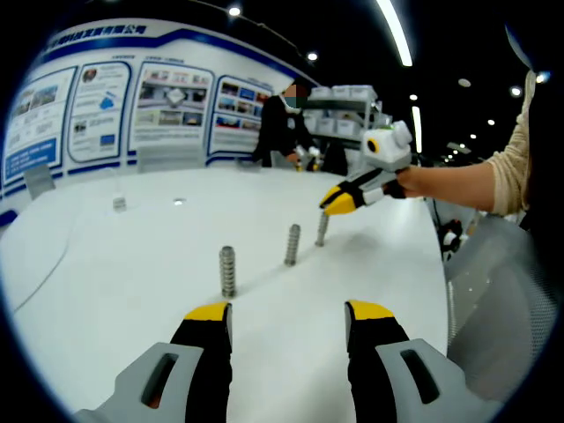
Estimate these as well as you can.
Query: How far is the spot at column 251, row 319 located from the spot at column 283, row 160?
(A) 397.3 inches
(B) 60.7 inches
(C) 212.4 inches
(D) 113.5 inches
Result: B
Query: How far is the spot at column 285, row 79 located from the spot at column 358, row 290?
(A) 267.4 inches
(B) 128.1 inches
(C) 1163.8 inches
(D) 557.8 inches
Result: B
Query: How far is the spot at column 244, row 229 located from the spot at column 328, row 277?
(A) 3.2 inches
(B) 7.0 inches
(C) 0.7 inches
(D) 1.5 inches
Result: B
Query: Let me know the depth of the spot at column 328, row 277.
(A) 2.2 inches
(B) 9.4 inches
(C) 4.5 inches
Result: B
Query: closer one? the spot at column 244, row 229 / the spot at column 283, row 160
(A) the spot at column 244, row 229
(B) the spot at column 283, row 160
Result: A
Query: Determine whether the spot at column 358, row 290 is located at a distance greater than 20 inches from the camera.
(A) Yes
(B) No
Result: B
